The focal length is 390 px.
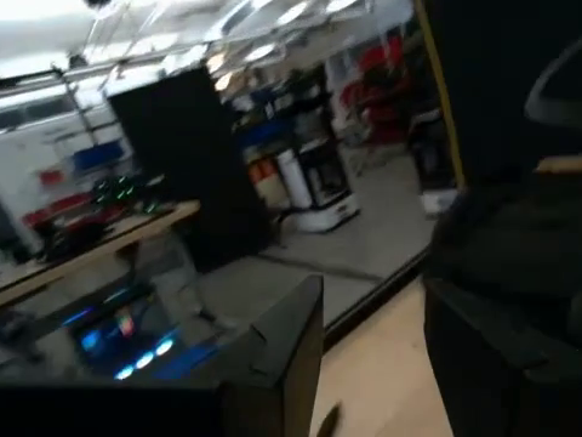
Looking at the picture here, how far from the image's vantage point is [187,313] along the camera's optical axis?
289.0 centimetres

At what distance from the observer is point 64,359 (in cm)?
238.6

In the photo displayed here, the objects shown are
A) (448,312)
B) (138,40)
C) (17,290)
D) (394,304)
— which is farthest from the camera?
(138,40)

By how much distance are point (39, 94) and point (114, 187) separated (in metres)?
2.052

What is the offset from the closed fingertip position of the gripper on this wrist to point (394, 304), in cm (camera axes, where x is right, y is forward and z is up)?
(11.4, 39.1, -9.1)

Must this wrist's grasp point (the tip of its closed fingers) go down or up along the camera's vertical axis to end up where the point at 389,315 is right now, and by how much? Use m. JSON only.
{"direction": "down", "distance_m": 0.100}

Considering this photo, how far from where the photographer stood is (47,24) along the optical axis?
4.359 m

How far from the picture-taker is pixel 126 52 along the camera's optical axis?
4.786 meters

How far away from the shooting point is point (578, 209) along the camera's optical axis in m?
0.406

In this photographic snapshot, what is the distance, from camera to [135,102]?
2.794 metres

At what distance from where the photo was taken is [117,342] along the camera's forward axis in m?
2.278

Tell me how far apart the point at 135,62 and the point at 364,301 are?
16.951ft

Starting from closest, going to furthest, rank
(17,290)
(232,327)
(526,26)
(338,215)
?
(526,26)
(17,290)
(232,327)
(338,215)

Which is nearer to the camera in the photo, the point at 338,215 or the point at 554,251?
the point at 554,251

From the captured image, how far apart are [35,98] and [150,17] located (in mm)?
1593

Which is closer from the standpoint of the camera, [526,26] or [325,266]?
[526,26]

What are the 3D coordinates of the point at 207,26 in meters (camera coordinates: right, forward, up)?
(-1.018, 4.998, 2.386)

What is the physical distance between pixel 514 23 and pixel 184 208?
1.951m

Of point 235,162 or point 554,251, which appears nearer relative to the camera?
point 554,251

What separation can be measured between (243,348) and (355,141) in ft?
17.866

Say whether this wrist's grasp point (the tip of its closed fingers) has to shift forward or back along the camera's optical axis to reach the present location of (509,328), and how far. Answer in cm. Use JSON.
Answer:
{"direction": "back", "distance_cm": 4.1}

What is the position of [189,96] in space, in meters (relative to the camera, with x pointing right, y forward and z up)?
(-0.735, 2.974, 0.895)

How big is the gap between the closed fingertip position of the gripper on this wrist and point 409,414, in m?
0.278

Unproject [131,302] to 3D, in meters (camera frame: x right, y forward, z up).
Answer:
(-0.900, 2.318, -0.481)

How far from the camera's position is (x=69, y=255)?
2.211 meters

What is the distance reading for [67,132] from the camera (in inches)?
159.75

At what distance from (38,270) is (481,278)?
219.9 centimetres
